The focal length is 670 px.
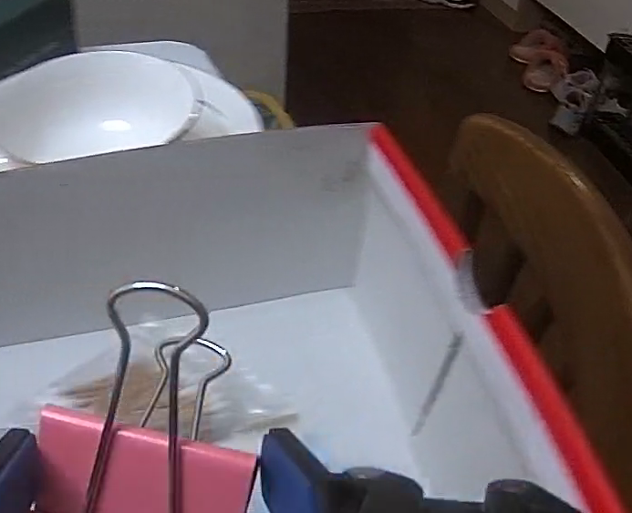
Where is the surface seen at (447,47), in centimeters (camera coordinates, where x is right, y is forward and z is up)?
(49.1, 232.3, 73.2)

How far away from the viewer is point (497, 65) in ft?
7.447

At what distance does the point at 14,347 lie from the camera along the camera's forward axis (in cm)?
32.5

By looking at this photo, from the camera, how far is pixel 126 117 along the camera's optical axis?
372 mm

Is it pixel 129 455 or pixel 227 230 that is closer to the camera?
pixel 129 455

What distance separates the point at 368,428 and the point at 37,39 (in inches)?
15.26

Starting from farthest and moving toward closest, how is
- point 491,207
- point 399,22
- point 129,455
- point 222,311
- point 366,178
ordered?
point 399,22 → point 491,207 → point 222,311 → point 366,178 → point 129,455

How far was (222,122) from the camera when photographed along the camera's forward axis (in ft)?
1.382

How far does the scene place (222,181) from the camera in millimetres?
304

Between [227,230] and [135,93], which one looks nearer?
[227,230]

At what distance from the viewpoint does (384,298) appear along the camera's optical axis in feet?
1.095

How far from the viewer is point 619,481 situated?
305 mm

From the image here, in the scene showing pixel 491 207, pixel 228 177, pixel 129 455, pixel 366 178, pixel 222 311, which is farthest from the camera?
pixel 491 207

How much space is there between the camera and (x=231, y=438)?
0.304 m

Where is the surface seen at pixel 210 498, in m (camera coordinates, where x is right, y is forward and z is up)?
(-0.020, 0.128, -0.048)

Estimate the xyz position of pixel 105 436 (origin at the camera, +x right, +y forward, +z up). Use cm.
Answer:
(-4.1, 12.6, -3.6)

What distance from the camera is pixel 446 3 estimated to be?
8.421ft

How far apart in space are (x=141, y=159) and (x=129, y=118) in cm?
10.1

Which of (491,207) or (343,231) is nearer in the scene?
(343,231)

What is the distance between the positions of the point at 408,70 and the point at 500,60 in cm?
39.5

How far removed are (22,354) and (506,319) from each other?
0.237 m

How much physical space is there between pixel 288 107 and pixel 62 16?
1442mm

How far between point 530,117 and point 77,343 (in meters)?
1.948
